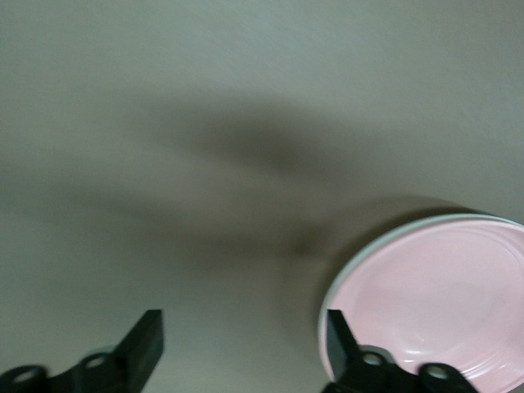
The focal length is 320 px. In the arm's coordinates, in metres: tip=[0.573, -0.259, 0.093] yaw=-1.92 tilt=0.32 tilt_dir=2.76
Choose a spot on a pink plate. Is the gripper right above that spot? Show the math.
Pink plate: at (431, 292)
Going straight down, the gripper lands at: (252, 232)
Gap right in the image ≈ 0.147 m
Gap up in the image ≈ -0.055 m
Image right, in the arm's axes = (cos(yaw), sin(yaw)) = (cos(-1.92), sin(-1.92)) = (-0.342, -0.940)
Image up, in the arm's axes = (-sin(yaw), cos(yaw)) = (0.940, -0.342)
Move = gap right × image right + gap up × image up = 0.147 × (-0.342, -0.940) + (-0.055) × (0.940, -0.342) = (-0.102, -0.119) m
Goal = tip + move = (0.573, -0.259) + (-0.102, -0.119) = (0.471, -0.378) m
Length of the move = √((-0.102)² + (-0.119)²) = 0.157 m
Lined up (within 0.02 m)? 0.157 ≥ 0.02, so no
